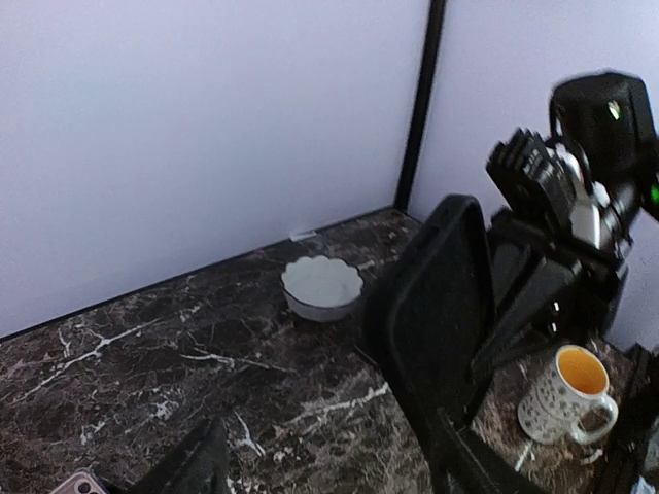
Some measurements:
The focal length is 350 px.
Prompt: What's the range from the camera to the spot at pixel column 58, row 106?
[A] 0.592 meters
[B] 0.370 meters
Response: [B]

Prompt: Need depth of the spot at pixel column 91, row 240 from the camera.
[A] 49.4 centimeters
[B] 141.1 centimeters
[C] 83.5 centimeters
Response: [A]

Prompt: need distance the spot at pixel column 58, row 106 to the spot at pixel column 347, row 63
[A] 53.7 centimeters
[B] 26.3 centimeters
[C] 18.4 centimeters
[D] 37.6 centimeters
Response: [A]

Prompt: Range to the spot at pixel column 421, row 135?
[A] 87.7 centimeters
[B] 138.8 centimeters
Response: [A]

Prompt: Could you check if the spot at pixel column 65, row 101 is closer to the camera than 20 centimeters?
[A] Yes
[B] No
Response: [B]

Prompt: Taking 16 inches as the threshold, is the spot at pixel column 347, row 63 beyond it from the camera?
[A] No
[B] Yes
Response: [B]

